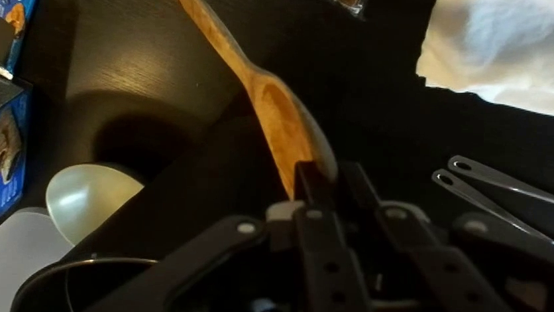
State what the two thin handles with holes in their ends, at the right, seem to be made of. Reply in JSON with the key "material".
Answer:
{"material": "metal"}
Say which is nearer to the lens: the spot at pixel (408,99) or the spot at pixel (58,198).
Answer:
spot at pixel (408,99)
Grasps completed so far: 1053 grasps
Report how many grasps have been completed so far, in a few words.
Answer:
1053 grasps
What's the z-distance of the spot at pixel (297,0) from the camera in mm? Number only.
Answer:
461
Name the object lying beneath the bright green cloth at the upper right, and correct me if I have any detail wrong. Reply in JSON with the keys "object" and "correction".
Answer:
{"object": "dark table surface", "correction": "The cloth at the upper right is white, not bright green."}
Determine whether the wooden spoon at (276,110) is positioned at a distance of less than 300 millimeters from the camera. Reply YES or NO.
Answer:
YES
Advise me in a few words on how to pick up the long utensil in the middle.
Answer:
Grip it firmly by the handle.
